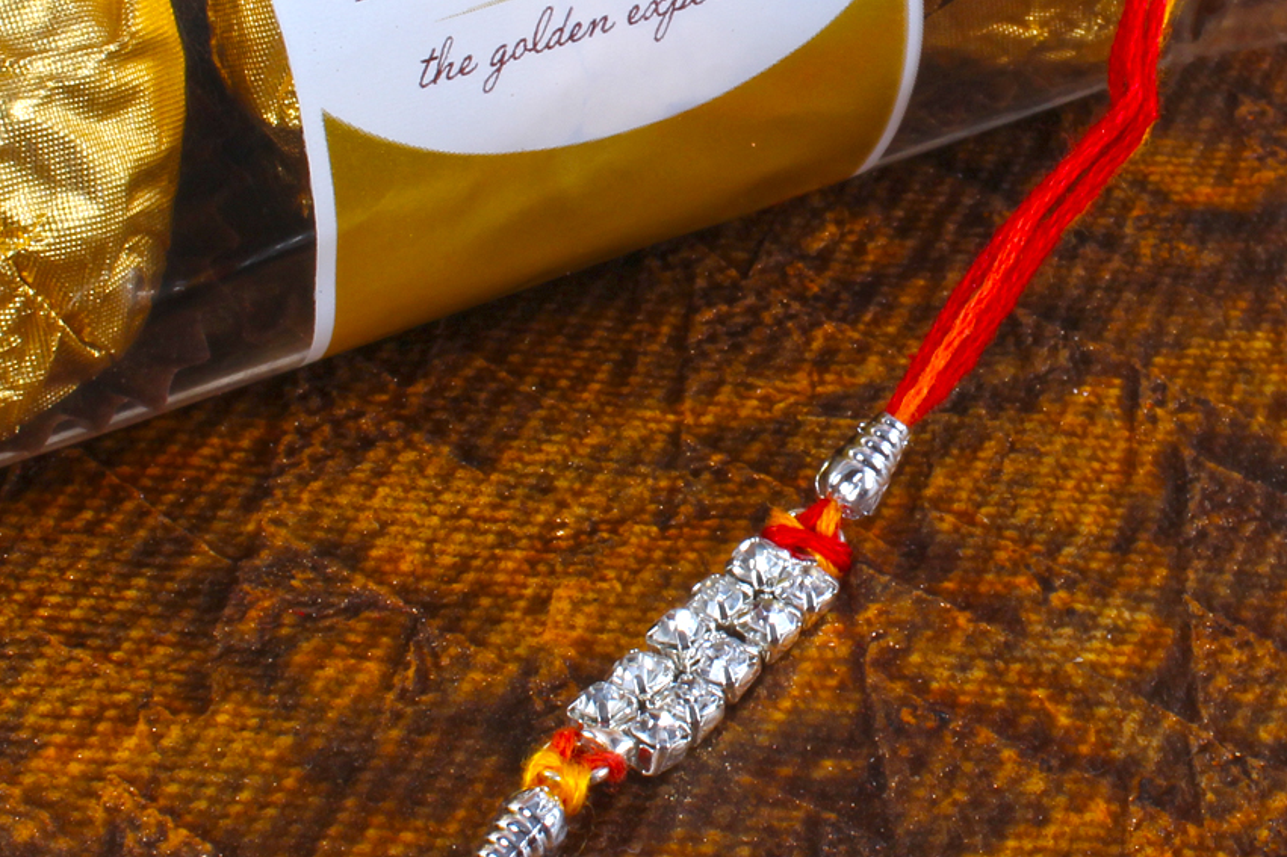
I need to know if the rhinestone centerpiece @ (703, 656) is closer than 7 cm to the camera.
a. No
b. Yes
a
